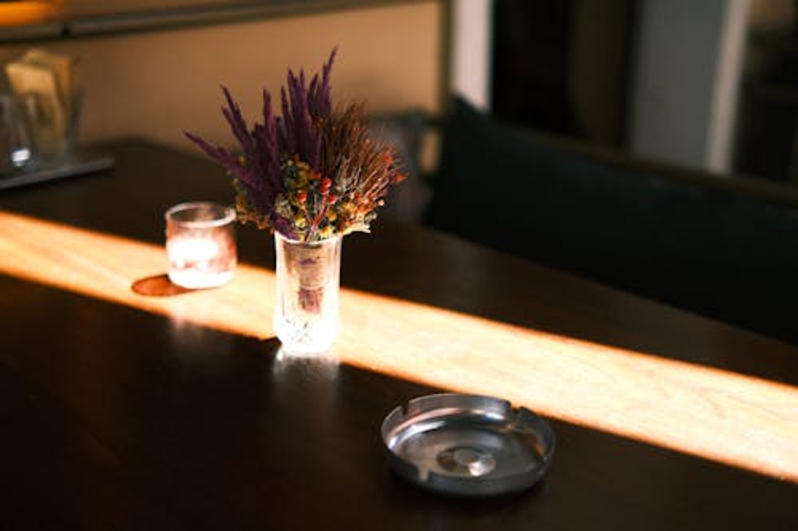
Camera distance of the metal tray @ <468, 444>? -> ~1.135 meters
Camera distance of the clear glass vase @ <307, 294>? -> ~1.236 meters
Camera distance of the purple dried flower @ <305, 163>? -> ~1.172 meters
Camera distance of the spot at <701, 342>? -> ~1.287 meters
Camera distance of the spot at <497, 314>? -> ~1.337 meters
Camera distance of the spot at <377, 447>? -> ~1.123 meters
